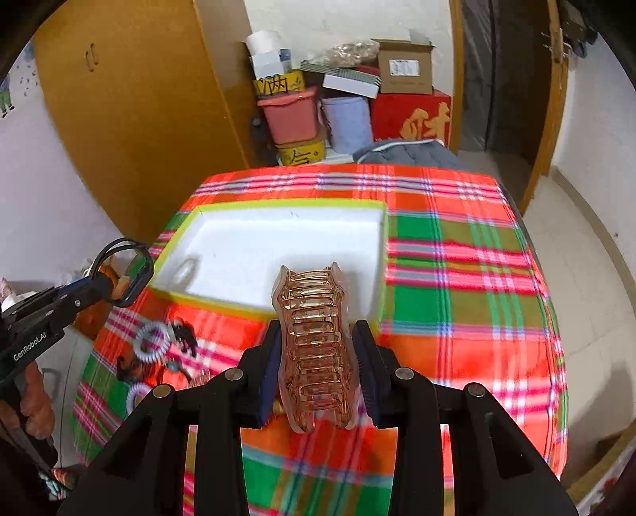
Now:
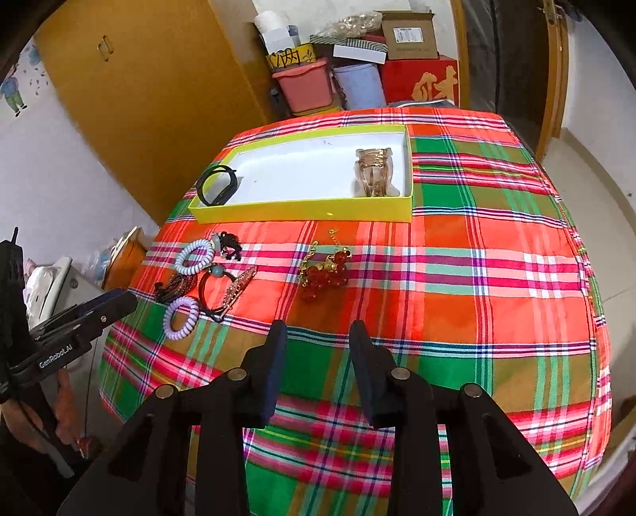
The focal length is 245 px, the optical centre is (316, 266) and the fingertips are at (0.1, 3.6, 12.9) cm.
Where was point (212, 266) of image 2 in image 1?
[168, 360]
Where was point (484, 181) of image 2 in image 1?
[468, 282]
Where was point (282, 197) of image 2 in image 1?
[240, 284]
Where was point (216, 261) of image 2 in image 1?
[172, 352]
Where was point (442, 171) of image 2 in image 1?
[421, 268]
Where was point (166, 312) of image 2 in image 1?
[128, 394]
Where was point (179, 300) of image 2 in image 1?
[139, 386]
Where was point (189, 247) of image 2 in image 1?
[148, 325]
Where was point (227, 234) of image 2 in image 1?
[183, 323]
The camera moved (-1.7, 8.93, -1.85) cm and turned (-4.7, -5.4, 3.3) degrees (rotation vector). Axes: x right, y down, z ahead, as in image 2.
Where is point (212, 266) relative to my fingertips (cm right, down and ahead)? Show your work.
In image 1: (168, 360)
Lens distortion: too large to triangulate
Estimated depth ≈ 24.4 cm
Right of the camera ≈ -11.0 cm
Down from the camera ≈ 0.0 cm
From the fingertips = (right, down, depth) - fingertips = (-11.0, 0.0, 24.4) - (0.1, 3.6, 12.9) = (-11.1, -3.6, 11.5) cm
Between the fingers? no
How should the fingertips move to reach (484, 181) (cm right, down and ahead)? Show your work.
In image 1: (468, 282)
Lens distortion: too large to triangulate
Estimated depth ≈ 22.3 cm
Right of the camera ≈ 19.6 cm
Down from the camera ≈ -10.0 cm
From the fingertips = (right, down, depth) - fingertips = (19.6, -10.0, 22.3) - (0.1, 3.6, 12.9) = (19.5, -13.6, 9.4) cm
Between the fingers? no
